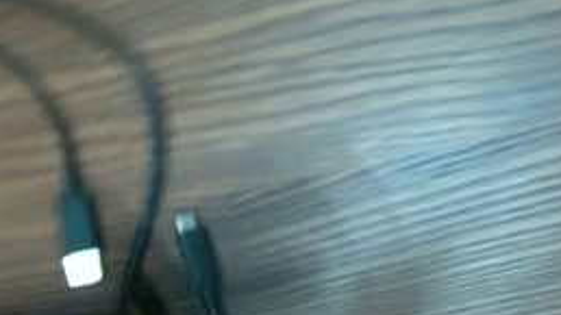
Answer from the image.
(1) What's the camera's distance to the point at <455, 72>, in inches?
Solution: 10.6 inches.
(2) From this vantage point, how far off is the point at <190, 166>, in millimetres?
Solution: 292 millimetres.
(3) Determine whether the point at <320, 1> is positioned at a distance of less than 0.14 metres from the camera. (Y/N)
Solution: N.
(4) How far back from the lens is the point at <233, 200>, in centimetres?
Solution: 28.5 centimetres.
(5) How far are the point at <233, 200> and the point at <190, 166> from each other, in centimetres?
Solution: 2.4 centimetres.
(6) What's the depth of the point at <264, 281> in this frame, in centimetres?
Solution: 27.6 centimetres.
